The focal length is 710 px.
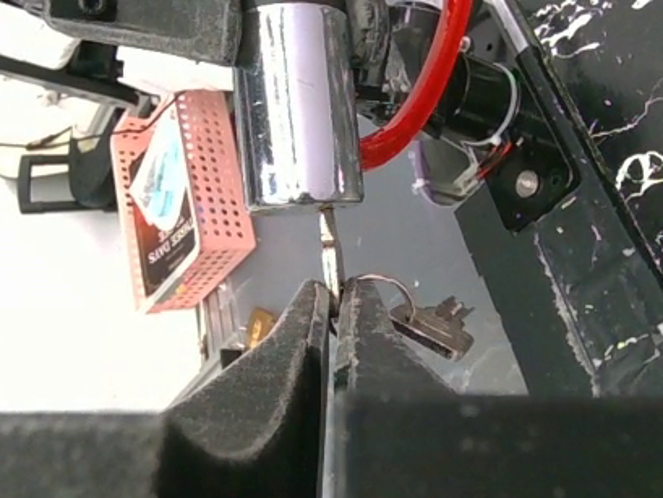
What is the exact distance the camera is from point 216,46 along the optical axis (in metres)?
0.137

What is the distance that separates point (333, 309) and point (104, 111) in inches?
54.42

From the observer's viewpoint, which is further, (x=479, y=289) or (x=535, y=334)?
(x=479, y=289)

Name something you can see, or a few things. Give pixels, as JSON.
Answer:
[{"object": "key", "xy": [331, 257]}]

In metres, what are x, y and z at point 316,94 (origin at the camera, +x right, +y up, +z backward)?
(-0.003, 0.030, -0.136)

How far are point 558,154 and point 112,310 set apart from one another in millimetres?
2243

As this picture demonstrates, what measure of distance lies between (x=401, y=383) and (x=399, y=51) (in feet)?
1.238

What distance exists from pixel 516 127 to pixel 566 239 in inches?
3.76

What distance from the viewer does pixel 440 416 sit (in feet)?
0.113

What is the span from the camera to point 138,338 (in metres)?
2.504

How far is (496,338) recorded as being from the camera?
0.515 meters

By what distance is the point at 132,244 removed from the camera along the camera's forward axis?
0.996 m

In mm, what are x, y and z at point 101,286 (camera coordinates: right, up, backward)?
(-802, -128, -2527)

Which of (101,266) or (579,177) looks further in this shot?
(101,266)

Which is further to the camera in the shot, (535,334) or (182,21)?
(535,334)

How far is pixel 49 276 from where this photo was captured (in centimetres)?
244.4

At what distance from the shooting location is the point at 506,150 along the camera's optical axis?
0.520 m

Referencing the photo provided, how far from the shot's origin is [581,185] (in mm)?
471
